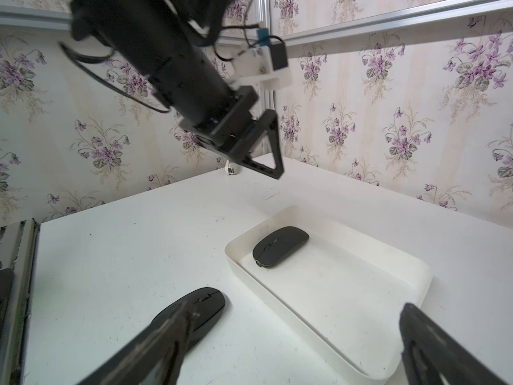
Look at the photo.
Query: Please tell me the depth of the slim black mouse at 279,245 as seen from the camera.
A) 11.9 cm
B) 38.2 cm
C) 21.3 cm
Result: B
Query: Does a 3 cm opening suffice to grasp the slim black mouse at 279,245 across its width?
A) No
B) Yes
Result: A
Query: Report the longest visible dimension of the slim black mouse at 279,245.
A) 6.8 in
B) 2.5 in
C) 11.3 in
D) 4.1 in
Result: D
